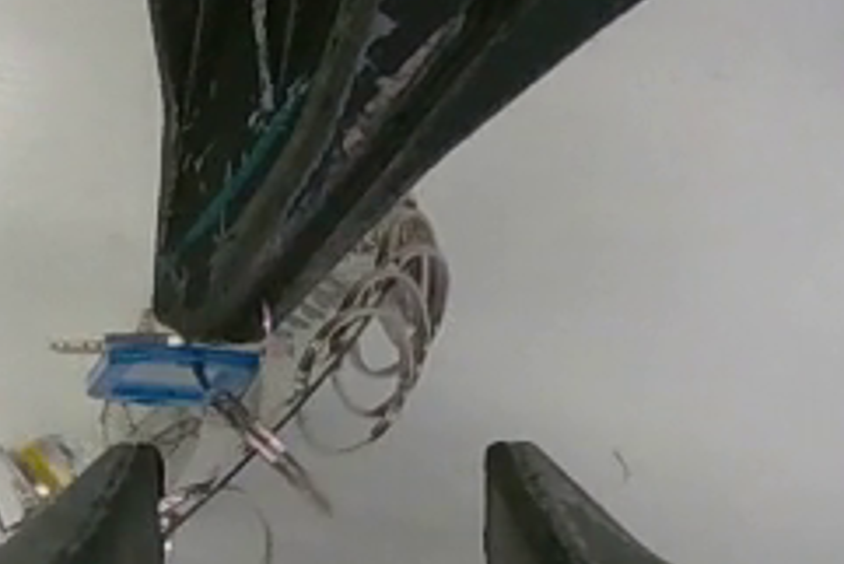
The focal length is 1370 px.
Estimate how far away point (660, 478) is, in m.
0.398
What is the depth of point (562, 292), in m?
0.392
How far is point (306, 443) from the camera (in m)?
0.364
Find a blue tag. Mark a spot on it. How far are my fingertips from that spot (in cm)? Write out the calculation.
Where the fingertips would meet: at (325, 468), depth: about 14.9 cm
Blue tag: at (145, 369), depth: about 17.7 cm
Ahead = object depth - fingertip depth = 17.7 - 14.9 = 2.8 cm
Right of the fingertips: about -2.4 cm
Down from the fingertips: about -1.0 cm
Distance = sqrt(ahead^2 + right^2 + down^2) = sqrt(2.8^2 + (-2.4)^2 + (-1.0)^2) = 3.8 cm
